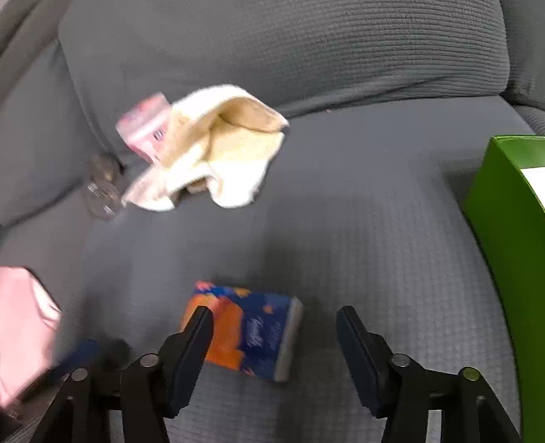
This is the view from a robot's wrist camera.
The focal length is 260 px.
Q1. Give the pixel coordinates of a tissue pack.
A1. 245,332

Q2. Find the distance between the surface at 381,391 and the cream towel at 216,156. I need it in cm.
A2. That's roughly 25.2 centimeters.

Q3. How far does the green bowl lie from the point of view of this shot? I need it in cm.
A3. This image doesn't seem to have a green bowl in it.

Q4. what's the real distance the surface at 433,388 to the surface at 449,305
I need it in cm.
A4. 9.6 centimeters or so.

